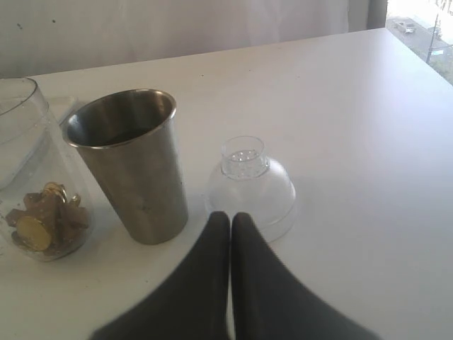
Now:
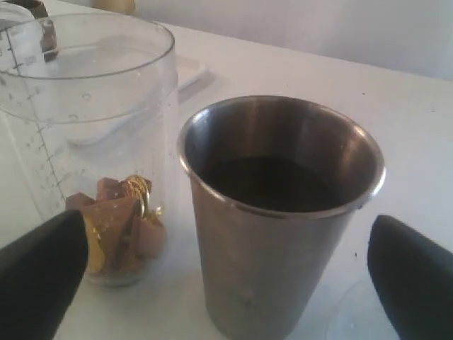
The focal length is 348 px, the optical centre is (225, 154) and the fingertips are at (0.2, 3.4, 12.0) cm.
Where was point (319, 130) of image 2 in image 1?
[142, 103]
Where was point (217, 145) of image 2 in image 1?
[91, 134]
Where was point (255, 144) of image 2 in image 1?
[114, 127]
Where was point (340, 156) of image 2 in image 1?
[159, 110]
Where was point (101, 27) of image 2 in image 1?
out of view
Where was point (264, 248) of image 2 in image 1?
[133, 165]
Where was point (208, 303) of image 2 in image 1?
[130, 232]
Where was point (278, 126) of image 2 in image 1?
[120, 111]
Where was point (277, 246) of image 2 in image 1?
[138, 161]
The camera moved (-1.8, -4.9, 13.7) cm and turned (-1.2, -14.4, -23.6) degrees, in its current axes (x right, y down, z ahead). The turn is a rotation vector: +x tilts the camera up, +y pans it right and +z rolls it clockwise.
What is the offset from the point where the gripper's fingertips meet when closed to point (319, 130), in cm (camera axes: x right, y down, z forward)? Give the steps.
Same point in image 1: (142, 103)
Lens distortion: small
Without the rotation = (142, 103) rotated by (1.2, 14.4, 23.6) degrees = (257, 86)
Shift in x = 257 - 319 = -62 px
Pixels from centre = 257 - 225 = 32 px
Depth = (focal length * move right - pixels from centre * move ahead) / shift = (348 * (-1.8) - 32 * 13.7) / (-62) = (-626.4 - 438.4) / (-62) = -1064.8 / (-62) = 17.2 cm
Right of the camera = (x - centre x) * depth / focal length = (319 - 225) * 17.2 / 348 = 4.6 cm
Down from the camera = (y - centre y) * depth / focal length = (130 - 154) * 17.2 / 348 = -1.2 cm
Offset = (right, down, depth) - fingertips = (4.6, -1.2, 17.2) - (0.2, 3.4, 12.0) = (4.4, -4.6, 5.2) cm
Between the fingers? no
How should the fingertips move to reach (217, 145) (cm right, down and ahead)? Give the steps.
Same point in image 1: (91, 134)
Lens distortion: small
Without the rotation = (91, 134) rotated by (1.2, 14.4, 23.6) degrees = (201, 96)
Shift in y = 96 - 145 = -49 px
Pixels from centre = 96 - 154 = -58 px
Depth = (focal length * move down - pixels from centre * move ahead) / shift = (348 * (-4.9) - (-58) * 13.7) / (-49) = (-1705.2 - (-794.6)) / (-49) = -910.6 / (-49) = 18.6 cm
Right of the camera = (x - centre x) * depth / focal length = (217 - 225) * 18.6 / 348 = -0.4 cm
Down from the camera = (y - centre y) * depth / focal length = (145 - 154) * 18.6 / 348 = -0.5 cm
Offset = (right, down, depth) - fingertips = (-0.4, -0.5, 18.6) - (0.2, 3.4, 12.0) = (-0.6, -3.9, 6.6) cm
Between the fingers? no
